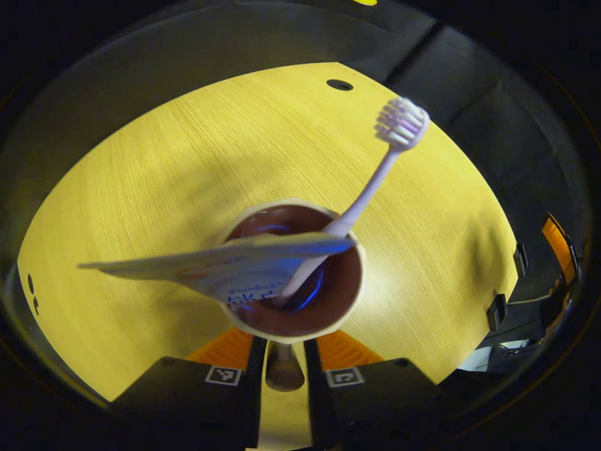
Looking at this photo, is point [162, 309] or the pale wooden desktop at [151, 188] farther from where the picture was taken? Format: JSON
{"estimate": "pale wooden desktop at [151, 188]"}

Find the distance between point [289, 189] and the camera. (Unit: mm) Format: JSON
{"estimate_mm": 215}

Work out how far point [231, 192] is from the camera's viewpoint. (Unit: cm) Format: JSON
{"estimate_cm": 20.4}

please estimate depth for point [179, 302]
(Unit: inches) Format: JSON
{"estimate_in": 6.4}

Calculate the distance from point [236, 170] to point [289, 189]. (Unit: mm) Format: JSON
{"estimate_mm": 66}

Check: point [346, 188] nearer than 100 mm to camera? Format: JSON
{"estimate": false}

